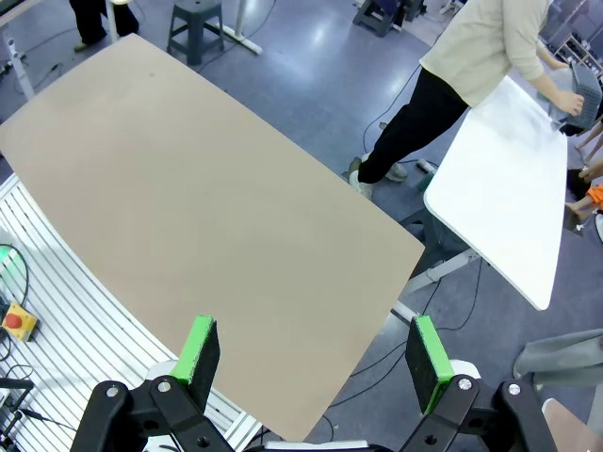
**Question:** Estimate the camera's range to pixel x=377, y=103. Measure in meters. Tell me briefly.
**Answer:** 2.38 metres.

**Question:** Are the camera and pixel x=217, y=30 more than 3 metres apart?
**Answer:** nope

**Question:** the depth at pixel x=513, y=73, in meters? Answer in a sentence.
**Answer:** That's 3.49 metres.

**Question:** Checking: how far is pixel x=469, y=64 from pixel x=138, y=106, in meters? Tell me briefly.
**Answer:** Straight line: 1.12 metres.

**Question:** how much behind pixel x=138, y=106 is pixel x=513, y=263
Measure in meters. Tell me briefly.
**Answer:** About 0.13 metres.

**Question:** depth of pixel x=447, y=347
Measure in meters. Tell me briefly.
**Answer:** Maybe 1.75 metres.

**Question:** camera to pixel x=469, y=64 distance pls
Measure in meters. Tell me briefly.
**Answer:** Estimated at 1.04 metres.

